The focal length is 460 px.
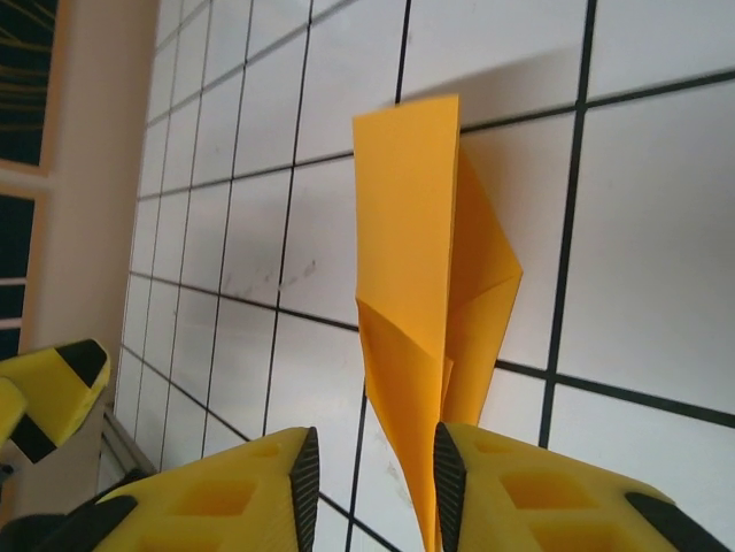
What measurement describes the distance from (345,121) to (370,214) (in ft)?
0.27

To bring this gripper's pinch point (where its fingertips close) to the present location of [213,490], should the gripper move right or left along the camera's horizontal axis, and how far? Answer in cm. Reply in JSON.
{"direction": "left", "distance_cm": 2.6}

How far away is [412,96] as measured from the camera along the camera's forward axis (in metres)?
0.23

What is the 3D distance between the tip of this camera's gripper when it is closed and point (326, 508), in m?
0.19

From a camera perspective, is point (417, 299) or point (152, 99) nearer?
point (417, 299)

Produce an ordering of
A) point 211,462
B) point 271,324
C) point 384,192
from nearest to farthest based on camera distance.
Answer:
point 211,462 → point 384,192 → point 271,324

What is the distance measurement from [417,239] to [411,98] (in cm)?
9.1

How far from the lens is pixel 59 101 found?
1.935ft

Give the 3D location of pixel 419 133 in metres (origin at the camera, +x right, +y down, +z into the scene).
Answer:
(0.021, -0.057, 0.177)

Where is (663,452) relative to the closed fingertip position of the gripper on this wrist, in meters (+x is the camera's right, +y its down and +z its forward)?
(0.089, 0.018, 0.045)

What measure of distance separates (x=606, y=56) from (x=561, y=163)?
3.9 centimetres

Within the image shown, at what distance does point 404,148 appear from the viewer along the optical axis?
0.621 ft

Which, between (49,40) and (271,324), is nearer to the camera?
(271,324)

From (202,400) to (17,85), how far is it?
48.5 centimetres

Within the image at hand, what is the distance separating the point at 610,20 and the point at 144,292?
21.87 inches

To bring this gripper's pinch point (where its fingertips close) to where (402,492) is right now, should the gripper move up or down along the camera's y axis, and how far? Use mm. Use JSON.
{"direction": "down", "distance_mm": 67}

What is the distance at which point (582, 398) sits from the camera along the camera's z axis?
158mm

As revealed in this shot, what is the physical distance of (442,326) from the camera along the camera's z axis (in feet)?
0.56

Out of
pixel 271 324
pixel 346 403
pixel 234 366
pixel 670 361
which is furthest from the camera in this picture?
pixel 234 366

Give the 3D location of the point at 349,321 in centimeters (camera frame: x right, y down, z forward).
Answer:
(-1.0, 2.3, 25.7)

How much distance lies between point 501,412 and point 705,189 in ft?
0.34

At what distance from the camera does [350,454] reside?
24.7 cm

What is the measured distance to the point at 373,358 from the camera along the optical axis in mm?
228

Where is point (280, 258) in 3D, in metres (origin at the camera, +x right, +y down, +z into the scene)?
(-0.061, -0.016, 0.320)

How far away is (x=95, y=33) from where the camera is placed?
0.61m

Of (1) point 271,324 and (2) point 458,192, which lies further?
(1) point 271,324

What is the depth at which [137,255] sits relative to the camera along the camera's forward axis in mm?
601
